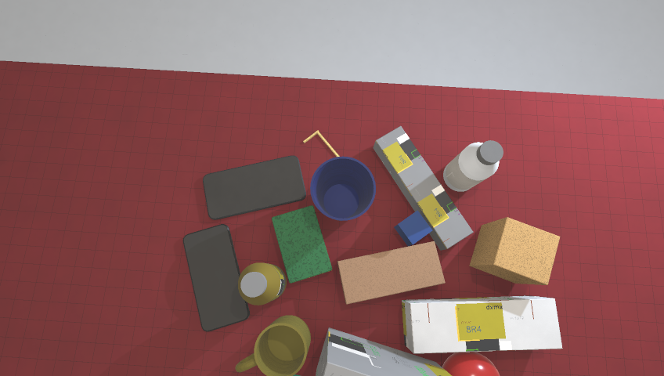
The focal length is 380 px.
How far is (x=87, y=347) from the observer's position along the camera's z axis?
0.561 m

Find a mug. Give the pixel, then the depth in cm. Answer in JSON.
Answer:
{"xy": [279, 348], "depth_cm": 55.7}

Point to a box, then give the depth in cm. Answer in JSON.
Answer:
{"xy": [515, 251], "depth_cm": 50.3}

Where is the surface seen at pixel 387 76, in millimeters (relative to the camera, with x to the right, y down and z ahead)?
(239, -484, 1660)

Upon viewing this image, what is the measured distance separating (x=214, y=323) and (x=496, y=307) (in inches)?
15.56

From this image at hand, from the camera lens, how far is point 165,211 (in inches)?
23.81

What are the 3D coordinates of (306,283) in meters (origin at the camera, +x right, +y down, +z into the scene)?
(-0.039, 0.146, 0.581)

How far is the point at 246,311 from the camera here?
1.852ft

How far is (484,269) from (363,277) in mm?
183

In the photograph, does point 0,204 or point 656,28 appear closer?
point 0,204

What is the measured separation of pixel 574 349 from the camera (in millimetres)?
562

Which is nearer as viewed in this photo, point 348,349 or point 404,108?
point 348,349

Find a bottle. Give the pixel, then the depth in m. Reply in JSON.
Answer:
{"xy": [261, 283], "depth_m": 0.464}

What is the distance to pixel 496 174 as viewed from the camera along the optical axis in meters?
0.619

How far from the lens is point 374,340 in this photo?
56.4 centimetres

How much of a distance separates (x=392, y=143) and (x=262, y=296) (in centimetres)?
29.4

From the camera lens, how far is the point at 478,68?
166.9 centimetres

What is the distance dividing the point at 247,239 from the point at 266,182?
93 mm

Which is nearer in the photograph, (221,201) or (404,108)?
(221,201)

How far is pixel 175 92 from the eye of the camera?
0.649m
